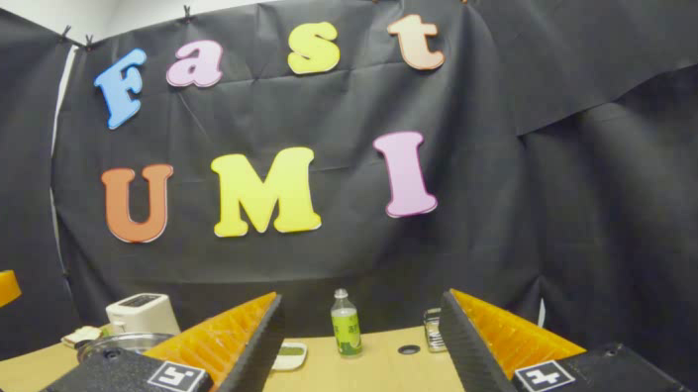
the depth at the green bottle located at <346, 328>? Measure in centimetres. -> 69.8 cm
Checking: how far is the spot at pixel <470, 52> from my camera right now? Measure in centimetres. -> 105.8 cm
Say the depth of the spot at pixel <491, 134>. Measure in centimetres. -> 101.9 cm
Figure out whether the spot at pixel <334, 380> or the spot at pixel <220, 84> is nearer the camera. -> The spot at pixel <334, 380>
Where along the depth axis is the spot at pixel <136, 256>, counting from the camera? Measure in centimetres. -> 93.4 cm
